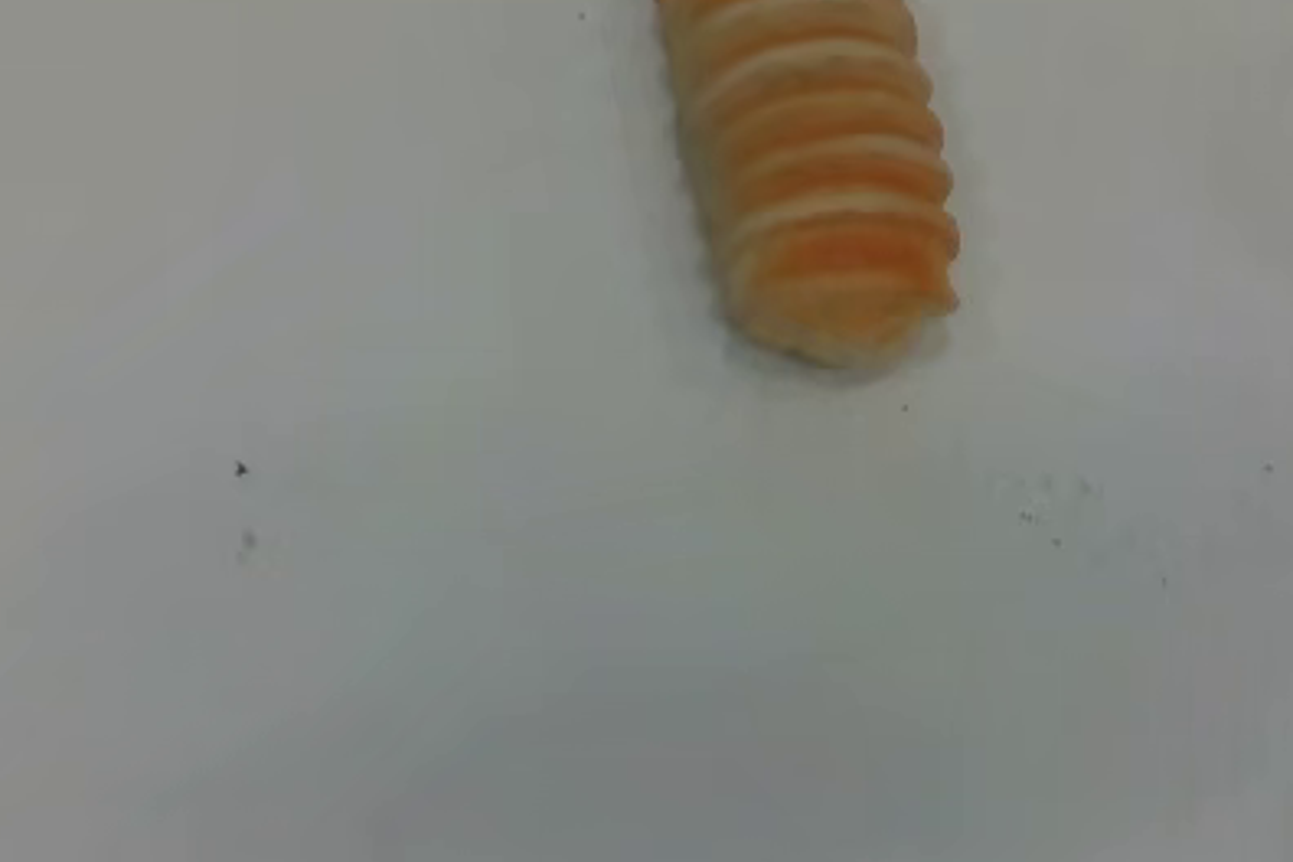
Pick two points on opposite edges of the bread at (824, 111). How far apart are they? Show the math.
Physical span ≈ 6.4 cm
Edges: (683, 148), (929, 85)
Span in the image = √((929 - 683)² + (148 - 85)²) = 254 px
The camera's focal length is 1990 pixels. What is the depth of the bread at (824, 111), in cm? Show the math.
Depth = focal length × physical span / span in the image = 1990 × 6.4 / 254 = 50.1 cm
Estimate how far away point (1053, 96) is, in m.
0.53
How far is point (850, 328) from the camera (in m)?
0.47
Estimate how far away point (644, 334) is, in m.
0.51
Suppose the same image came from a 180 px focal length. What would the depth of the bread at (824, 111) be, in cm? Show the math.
Depth = focal length × physical span / span in the image = 180 × 6.4 / 254 = 4.5 cm
